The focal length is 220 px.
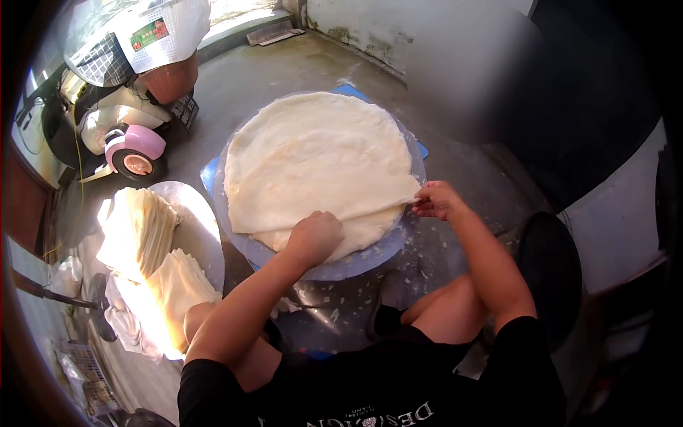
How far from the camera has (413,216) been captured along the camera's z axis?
553mm

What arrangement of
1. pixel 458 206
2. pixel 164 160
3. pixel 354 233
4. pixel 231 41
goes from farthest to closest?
1. pixel 231 41
2. pixel 164 160
3. pixel 354 233
4. pixel 458 206

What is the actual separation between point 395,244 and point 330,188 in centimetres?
21.5

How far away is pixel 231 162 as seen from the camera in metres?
0.55

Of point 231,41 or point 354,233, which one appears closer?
point 354,233

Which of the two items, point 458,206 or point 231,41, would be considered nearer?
point 458,206

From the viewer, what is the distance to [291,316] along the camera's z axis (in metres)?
0.68

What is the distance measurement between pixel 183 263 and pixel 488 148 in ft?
5.02

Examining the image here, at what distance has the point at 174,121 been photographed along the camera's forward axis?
862 mm

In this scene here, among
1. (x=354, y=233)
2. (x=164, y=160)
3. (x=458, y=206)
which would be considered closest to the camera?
(x=458, y=206)

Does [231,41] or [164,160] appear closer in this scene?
[164,160]

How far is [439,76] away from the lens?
3.742ft

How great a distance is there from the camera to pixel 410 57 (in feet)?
3.90

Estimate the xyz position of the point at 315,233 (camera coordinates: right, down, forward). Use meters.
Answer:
(-0.046, 0.059, 0.400)

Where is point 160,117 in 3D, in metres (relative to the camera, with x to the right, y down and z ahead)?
(-0.889, -0.418, 0.746)

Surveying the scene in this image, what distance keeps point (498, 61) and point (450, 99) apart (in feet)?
1.42

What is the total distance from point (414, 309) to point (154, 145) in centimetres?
119.6

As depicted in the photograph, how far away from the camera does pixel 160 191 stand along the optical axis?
1.952 feet

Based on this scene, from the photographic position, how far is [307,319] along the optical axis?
699mm

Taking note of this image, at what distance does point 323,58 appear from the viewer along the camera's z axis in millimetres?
1410

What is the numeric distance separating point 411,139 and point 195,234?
731mm

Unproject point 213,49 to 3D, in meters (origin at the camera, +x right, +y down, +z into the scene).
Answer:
(-1.103, -1.329, 1.320)

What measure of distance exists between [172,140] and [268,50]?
1170 mm
